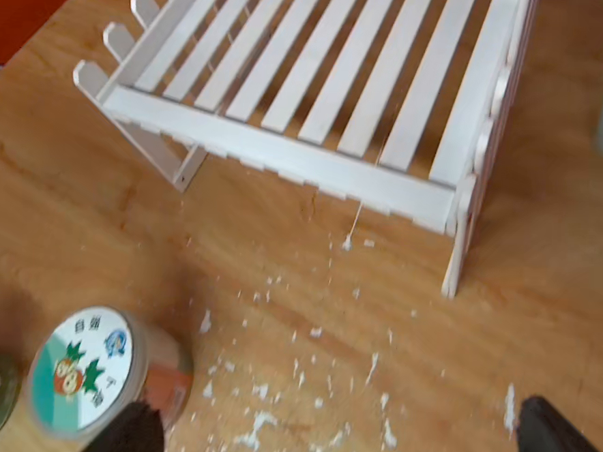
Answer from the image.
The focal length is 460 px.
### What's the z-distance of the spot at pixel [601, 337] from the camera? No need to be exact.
13 in

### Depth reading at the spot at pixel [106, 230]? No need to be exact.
20 in

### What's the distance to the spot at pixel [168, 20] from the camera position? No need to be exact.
15 in

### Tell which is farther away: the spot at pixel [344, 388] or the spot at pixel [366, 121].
the spot at pixel [344, 388]

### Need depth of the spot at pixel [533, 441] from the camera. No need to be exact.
4 in

